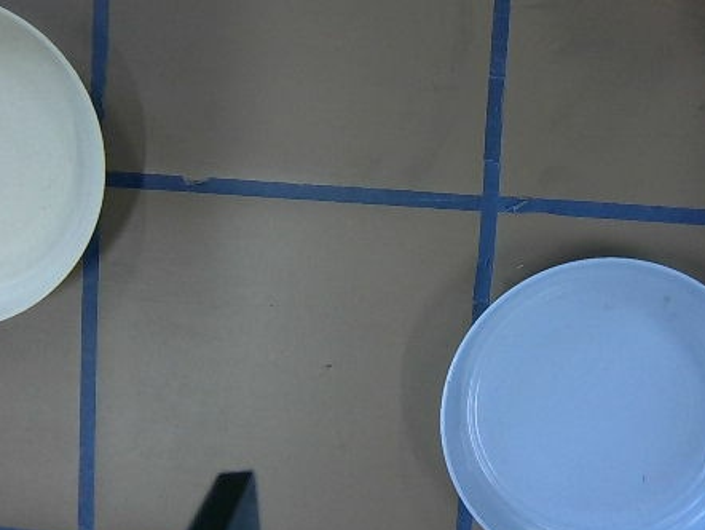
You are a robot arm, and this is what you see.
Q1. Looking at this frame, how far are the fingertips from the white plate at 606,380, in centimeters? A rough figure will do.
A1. About 33 cm.

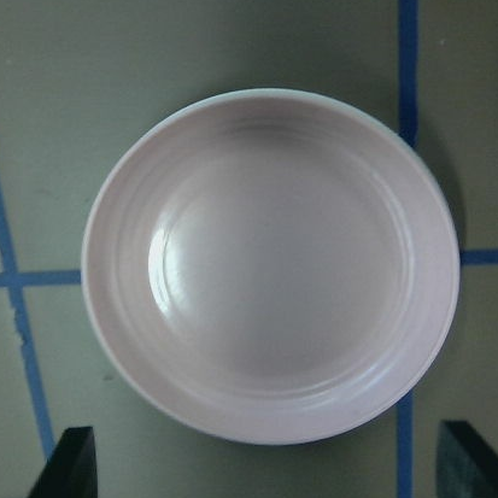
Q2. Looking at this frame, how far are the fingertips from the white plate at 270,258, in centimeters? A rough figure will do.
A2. About 18 cm.

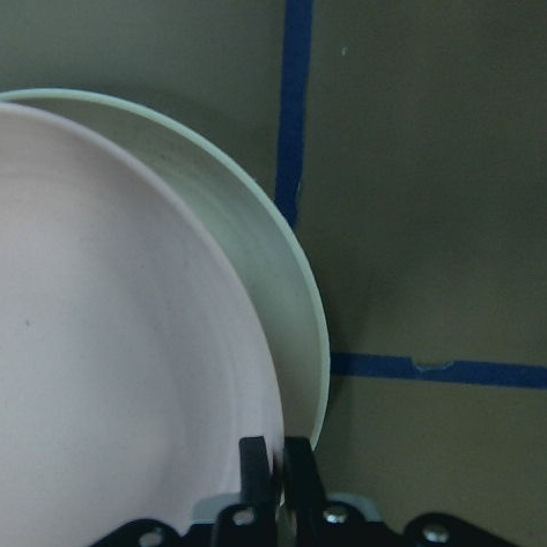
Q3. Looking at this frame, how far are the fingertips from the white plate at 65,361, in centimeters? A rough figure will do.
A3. About 8 cm.

